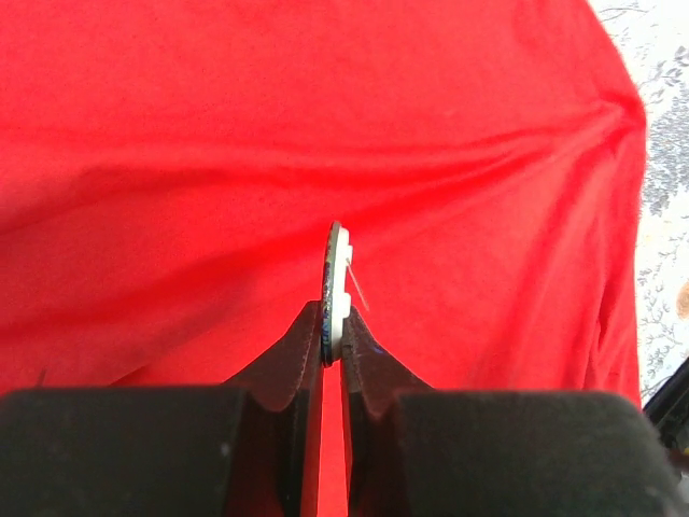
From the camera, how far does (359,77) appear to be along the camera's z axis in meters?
0.215

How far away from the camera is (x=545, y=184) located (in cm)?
28.6

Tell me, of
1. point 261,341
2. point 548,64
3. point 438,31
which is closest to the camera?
point 261,341

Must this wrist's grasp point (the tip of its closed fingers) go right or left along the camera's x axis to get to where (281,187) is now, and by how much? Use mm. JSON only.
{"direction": "left", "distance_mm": 25}

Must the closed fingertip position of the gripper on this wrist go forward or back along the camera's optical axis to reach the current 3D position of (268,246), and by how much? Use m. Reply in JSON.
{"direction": "forward", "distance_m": 0.056}

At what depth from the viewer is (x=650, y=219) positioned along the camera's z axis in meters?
0.358

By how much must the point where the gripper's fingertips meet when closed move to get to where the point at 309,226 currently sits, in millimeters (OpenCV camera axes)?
(-12, -36, 64)

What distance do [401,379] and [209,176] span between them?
13.5cm

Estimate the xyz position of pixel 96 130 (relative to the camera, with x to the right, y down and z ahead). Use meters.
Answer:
(-0.095, -0.052, 0.165)

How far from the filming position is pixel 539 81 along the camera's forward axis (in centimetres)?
26.7

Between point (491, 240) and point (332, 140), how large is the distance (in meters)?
0.127

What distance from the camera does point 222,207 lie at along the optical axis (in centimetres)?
19.2

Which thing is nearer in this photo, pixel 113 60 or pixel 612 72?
pixel 113 60

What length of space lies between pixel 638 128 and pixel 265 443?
1.178ft

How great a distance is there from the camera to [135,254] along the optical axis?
0.180 metres

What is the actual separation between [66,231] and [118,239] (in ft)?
0.063

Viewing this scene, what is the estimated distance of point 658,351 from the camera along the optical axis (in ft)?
1.304

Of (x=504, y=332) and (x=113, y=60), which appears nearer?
(x=113, y=60)

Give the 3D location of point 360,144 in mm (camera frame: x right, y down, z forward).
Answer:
(13, -61, 220)

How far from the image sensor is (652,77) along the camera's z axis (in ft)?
1.081

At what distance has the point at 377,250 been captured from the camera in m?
0.234

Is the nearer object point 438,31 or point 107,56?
point 107,56

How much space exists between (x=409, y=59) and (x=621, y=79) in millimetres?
168

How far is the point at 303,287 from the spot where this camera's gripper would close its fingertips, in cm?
7.0

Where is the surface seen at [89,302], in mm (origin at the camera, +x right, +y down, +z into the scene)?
(-102, 16, 174)

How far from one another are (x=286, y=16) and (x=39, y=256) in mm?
149

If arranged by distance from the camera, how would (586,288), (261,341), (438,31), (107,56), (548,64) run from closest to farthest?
(107,56)
(261,341)
(438,31)
(548,64)
(586,288)
